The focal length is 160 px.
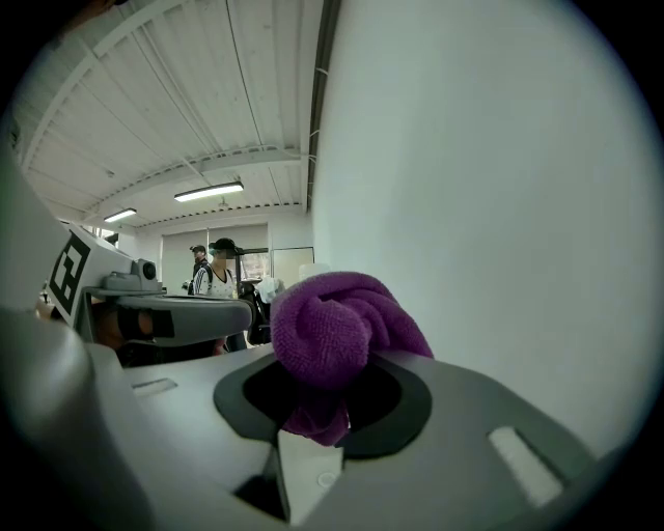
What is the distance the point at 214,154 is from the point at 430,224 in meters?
2.692

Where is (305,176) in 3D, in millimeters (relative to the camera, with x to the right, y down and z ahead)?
(-439, -1418, 2329)

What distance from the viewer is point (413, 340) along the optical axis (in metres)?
0.079

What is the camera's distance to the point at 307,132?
1381 millimetres

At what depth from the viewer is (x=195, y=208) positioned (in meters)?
3.135

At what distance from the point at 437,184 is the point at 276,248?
403.8cm

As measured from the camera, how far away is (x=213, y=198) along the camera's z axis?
2.884m

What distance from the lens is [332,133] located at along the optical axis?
0.894 m

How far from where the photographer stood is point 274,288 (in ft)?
7.380

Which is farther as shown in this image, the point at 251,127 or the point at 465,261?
the point at 251,127

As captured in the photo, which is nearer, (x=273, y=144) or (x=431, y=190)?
(x=431, y=190)

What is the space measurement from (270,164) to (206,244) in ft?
11.142

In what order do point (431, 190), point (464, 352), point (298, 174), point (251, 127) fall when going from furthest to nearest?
point (298, 174) → point (251, 127) → point (431, 190) → point (464, 352)

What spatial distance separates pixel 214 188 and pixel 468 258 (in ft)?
9.305

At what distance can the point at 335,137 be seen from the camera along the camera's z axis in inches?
32.49

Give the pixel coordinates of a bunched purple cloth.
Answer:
(335, 324)

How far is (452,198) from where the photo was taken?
0.192 metres

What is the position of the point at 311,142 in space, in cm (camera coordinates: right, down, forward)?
(-27.6, -161.1, 176.0)
